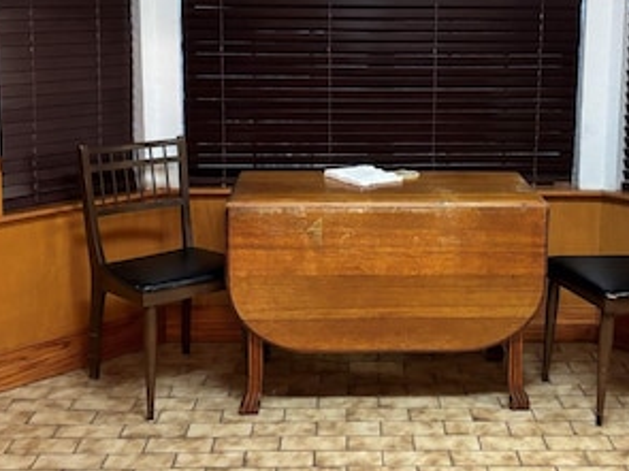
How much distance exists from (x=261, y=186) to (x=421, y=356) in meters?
0.96

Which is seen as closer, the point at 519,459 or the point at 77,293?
the point at 519,459

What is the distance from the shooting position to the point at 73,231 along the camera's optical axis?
12.2 feet

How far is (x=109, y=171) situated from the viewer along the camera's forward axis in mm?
3637

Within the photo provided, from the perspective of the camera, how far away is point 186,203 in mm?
3717

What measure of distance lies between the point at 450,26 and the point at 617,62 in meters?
0.68

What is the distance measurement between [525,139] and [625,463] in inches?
56.0

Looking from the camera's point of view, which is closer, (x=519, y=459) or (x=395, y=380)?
(x=519, y=459)

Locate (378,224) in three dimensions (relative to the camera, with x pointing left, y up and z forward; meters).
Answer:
(-0.21, 0.04, 3.20)

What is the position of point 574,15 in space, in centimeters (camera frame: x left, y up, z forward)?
(-103, 87, 379)

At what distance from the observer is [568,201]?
3.89 metres

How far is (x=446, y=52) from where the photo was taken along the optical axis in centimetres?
383

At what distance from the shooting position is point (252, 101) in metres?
3.88

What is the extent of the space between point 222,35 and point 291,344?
4.25ft

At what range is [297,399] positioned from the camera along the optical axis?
11.4ft

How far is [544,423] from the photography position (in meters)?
3.26

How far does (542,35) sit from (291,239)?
1.40 m

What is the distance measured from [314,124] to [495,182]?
80 centimetres

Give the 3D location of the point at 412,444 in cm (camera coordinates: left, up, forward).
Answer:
(-31, -65, 313)

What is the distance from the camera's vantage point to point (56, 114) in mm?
3620
